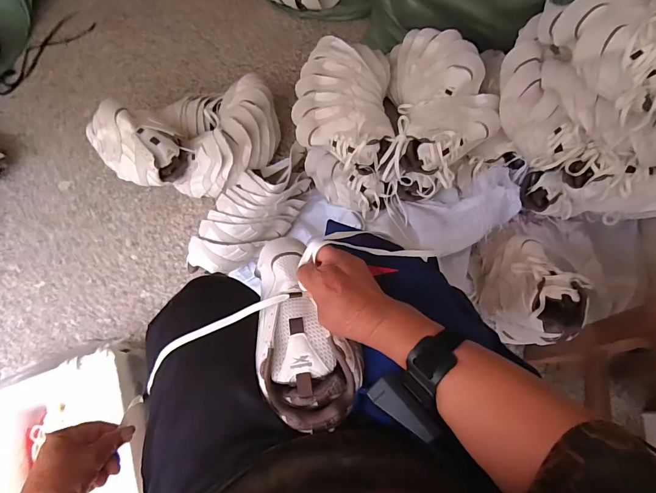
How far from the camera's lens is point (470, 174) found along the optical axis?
0.923 metres

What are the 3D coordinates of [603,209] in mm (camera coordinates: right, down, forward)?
(572, -77, 775)

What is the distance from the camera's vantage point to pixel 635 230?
0.913 meters

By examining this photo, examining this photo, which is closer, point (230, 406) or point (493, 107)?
point (230, 406)

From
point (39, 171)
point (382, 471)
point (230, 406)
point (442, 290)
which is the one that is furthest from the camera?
point (39, 171)

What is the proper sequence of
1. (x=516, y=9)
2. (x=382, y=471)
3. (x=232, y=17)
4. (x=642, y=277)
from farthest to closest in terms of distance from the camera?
(x=232, y=17) > (x=642, y=277) > (x=516, y=9) > (x=382, y=471)

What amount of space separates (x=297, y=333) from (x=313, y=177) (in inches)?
22.68

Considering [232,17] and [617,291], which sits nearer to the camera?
[617,291]

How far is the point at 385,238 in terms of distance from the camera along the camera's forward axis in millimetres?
491

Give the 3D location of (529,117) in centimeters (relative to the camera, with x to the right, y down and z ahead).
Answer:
(37.9, -24.3, 70.1)

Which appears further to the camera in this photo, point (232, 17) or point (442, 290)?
point (232, 17)

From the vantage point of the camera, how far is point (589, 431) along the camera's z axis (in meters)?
0.253

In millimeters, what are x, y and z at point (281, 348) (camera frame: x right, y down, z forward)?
(-50, 109, 396)

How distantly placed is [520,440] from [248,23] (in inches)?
55.79

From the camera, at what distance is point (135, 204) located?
990 millimetres

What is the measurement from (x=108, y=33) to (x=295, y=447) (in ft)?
4.763

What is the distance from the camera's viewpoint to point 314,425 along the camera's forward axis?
380 millimetres

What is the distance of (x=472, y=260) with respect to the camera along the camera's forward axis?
90.4 centimetres

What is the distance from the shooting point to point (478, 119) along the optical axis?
0.794 metres

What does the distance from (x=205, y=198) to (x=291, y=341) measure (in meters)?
0.696

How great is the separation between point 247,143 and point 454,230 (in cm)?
53.2

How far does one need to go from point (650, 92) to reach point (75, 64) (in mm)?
1479

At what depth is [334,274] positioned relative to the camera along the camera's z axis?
37.6cm
